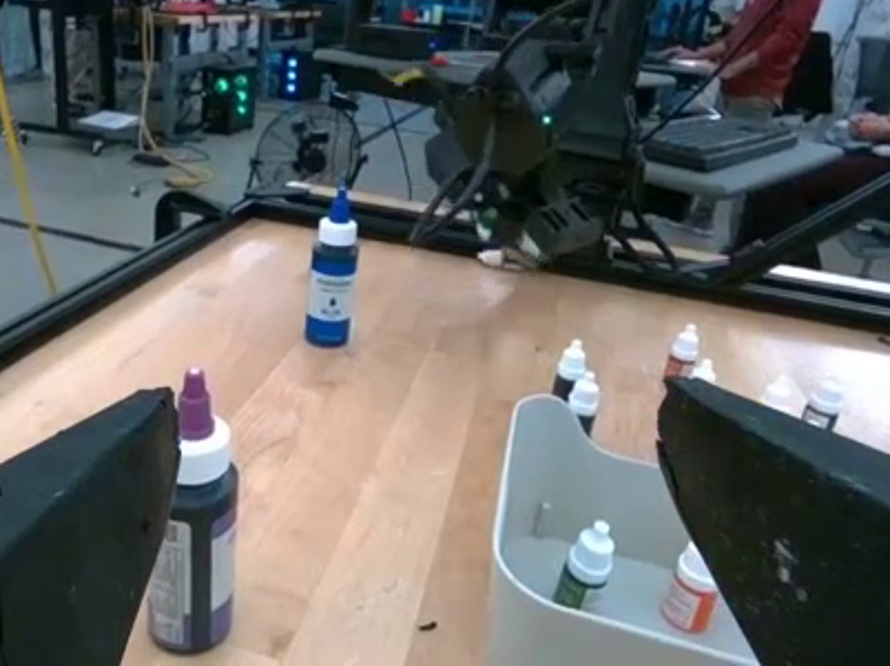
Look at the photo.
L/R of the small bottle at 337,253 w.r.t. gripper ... left
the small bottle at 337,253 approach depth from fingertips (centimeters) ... 37.4
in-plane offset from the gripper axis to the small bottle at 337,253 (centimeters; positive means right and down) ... -1.8, 10.0
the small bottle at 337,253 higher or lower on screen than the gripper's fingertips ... higher
